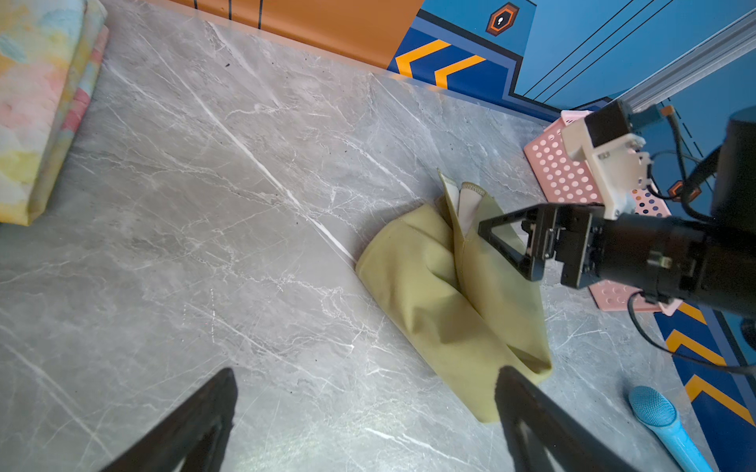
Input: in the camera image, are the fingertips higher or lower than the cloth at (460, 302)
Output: Lower.
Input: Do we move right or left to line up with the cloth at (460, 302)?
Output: Right.
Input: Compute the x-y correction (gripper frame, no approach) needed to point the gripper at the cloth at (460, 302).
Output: 3.8 inches to the right, then 4.0 inches down.
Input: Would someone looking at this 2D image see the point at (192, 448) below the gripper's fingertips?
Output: Yes.
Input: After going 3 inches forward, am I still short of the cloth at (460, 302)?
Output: Yes.
